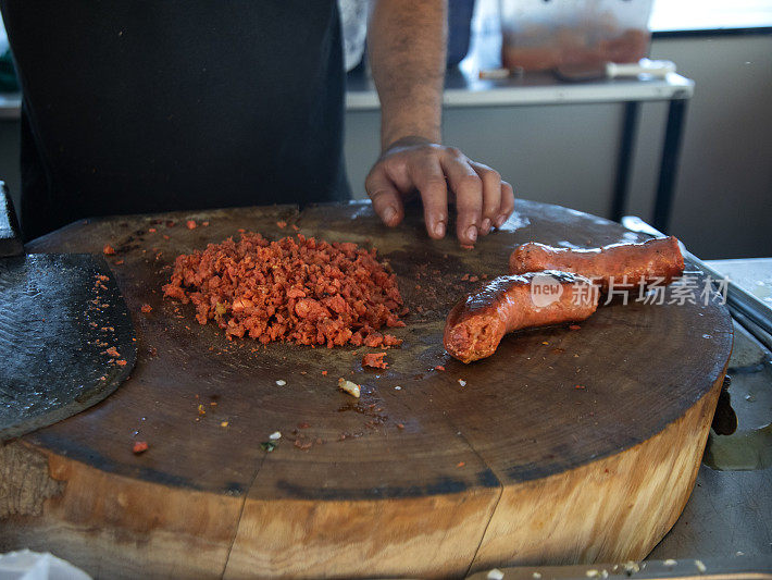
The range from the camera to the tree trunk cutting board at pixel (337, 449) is 79.0cm.
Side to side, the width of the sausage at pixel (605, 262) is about 4.1cm.
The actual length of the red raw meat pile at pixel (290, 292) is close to 22.1cm.
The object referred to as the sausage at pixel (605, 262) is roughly 16.5cm long.
